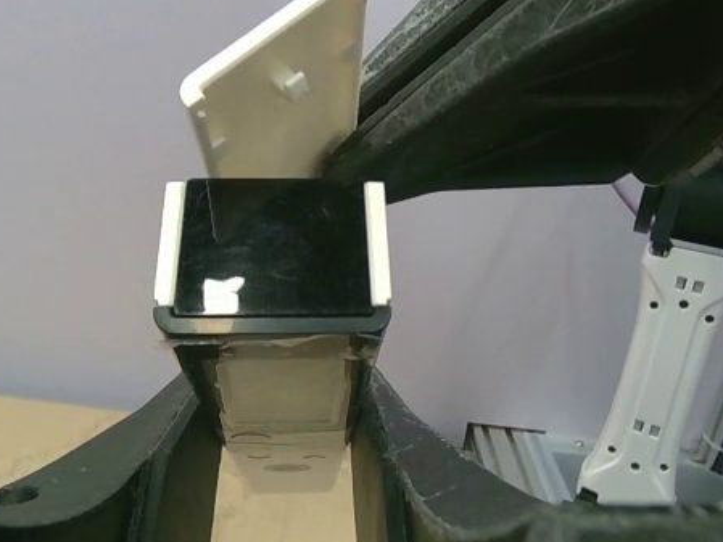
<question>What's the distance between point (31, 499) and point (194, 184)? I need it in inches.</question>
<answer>1.7</answer>
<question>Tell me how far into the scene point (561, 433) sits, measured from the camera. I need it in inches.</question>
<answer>32.1</answer>
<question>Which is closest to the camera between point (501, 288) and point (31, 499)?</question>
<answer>point (31, 499)</answer>
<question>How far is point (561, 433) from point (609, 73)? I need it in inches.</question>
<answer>30.1</answer>
